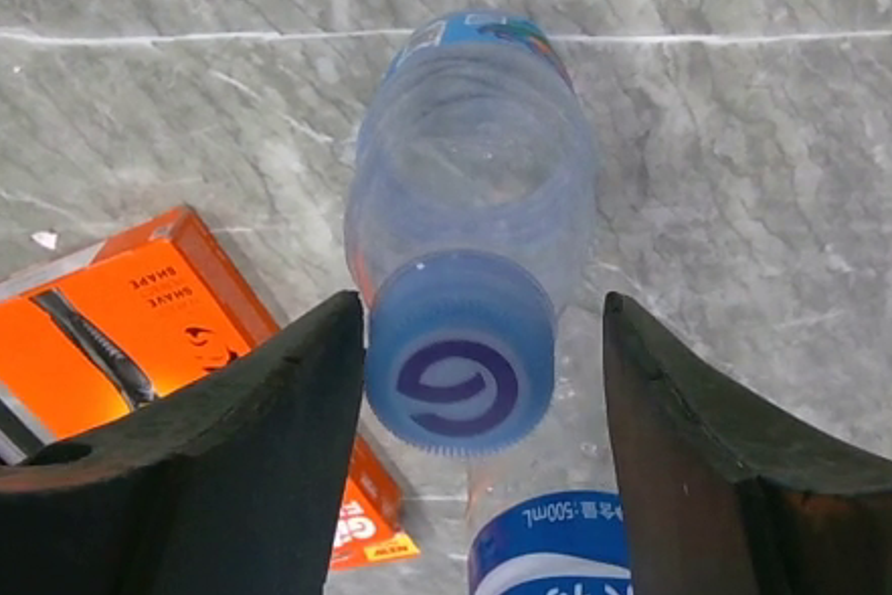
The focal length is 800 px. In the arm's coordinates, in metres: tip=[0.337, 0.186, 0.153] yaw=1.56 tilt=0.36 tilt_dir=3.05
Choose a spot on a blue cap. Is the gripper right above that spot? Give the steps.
Blue cap: pixel (460, 369)
Going straight down, the gripper lands at: (480, 312)
Error right in the image ≈ -0.003 m
Error up in the image ≈ 0.007 m, ignoring height (the point only appears below the landing spot because of the viewpoint)
Image right, in the arm's axes = (cos(yaw), sin(yaw)) = (cos(1.56), sin(1.56)) = (0.011, 1.000)
Image up, in the arm's axes = (-sin(yaw), cos(yaw)) = (-1.000, 0.011)
Move = error right × image right + error up × image up = -0.003 × (0.011, 1.000) + 0.007 × (-1.000, 0.011) = (-0.007, -0.003) m
Goal = tip + move = (0.337, 0.186) + (-0.007, -0.003) = (0.330, 0.183) m
Length of the move = √((-0.007)² + (-0.003)²) = 0.008 m
Lined up (within 0.02 m)? 0.008 < 0.02, so yes
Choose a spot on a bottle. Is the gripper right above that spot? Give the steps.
Bottle: pixel (474, 193)
Going straight down, the gripper lands at: (480, 312)
Error right in the image ≈ -0.001 m
Error up in the image ≈ 0.012 m
Image right, in the arm's axes = (cos(yaw), sin(yaw)) = (cos(1.56), sin(1.56)) = (0.011, 1.000)
Image up, in the arm's axes = (-sin(yaw), cos(yaw)) = (-1.000, 0.011)
Move = error right × image right + error up × image up = -0.001 × (0.011, 1.000) + 0.012 × (-1.000, 0.011) = (-0.012, -0.001) m
Goal = tip + move = (0.337, 0.186) + (-0.012, -0.001) = (0.325, 0.185) m
Length of the move = √((-0.012)² + (-0.001)²) = 0.012 m
Lined up (within 0.02 m)? 0.012 < 0.02, so yes
